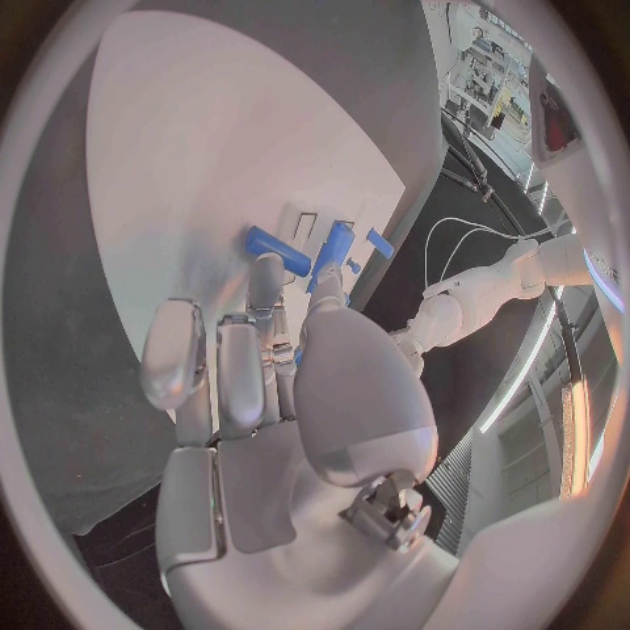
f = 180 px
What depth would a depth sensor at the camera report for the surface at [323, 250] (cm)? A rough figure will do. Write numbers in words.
Fifteen centimetres.

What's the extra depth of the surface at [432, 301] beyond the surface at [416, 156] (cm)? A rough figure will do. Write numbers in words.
Ten centimetres.

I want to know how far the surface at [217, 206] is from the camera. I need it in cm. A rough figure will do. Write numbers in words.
Eight centimetres.

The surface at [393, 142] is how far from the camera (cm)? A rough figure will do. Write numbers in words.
Sixteen centimetres.

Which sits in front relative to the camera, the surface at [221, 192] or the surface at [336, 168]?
The surface at [221, 192].

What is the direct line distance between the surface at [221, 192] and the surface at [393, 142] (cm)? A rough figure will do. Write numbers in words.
Twenty-one centimetres.

